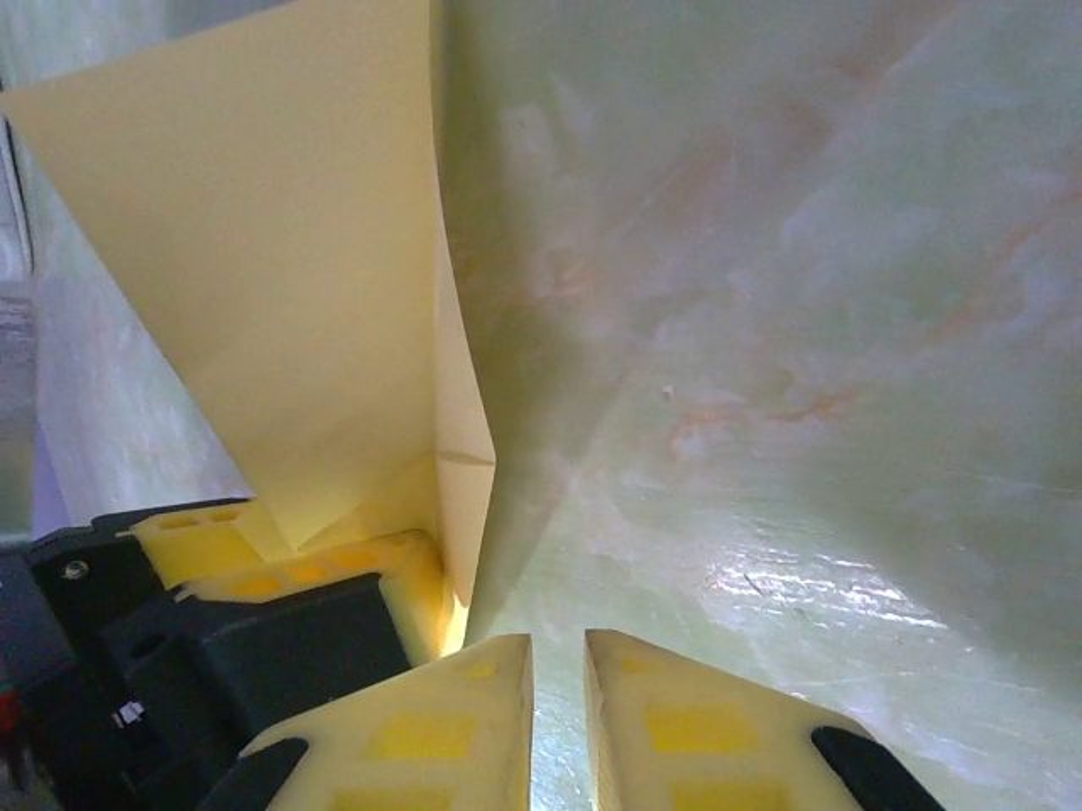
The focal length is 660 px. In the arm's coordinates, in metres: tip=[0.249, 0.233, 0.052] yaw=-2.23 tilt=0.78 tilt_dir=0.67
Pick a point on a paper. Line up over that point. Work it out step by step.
Paper: pixel (325, 195)
Spot straight below the gripper: (707, 560)
Offset right in the picture ~ -0.080 m
Offset up in the picture ~ 0.069 m
Picture right, in the arm's axes = (cos(yaw), sin(yaw)) = (cos(-2.23), sin(-2.23)) = (-0.612, -0.790)
Picture up, in the arm's axes = (-sin(yaw), cos(yaw)) = (0.790, -0.612)
Move = offset right * picture right + offset up * picture up = -0.080 * (-0.612, -0.790) + 0.069 * (0.790, -0.612) = (0.103, 0.021) m
New position = tip + move = (0.249, 0.233) + (0.103, 0.021) = (0.352, 0.254) m
Distance to move = sqrt(0.103**2 + 0.021**2) = 0.105 m
Already lined up (within 0.02 m)? 0.105 >= 0.02, so no
